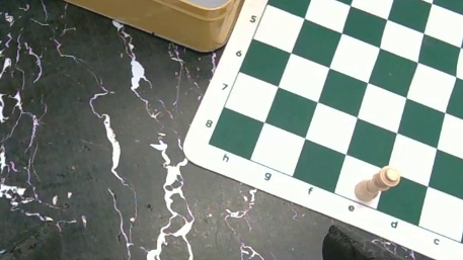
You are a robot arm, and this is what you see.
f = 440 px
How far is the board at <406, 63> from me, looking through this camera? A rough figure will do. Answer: 398mm
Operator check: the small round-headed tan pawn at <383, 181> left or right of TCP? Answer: right
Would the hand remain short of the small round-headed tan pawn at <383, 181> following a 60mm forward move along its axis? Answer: yes
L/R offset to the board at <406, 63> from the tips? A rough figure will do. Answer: right: 193mm
